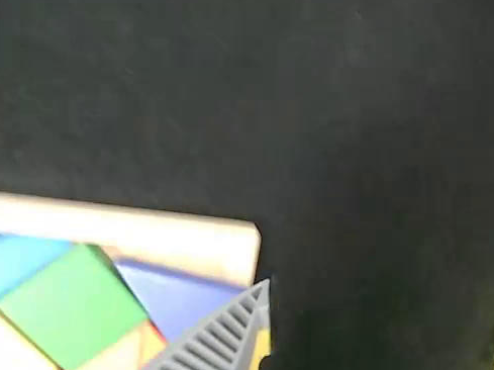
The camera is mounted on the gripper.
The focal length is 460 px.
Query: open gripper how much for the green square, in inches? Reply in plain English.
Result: roughly 1.3 inches
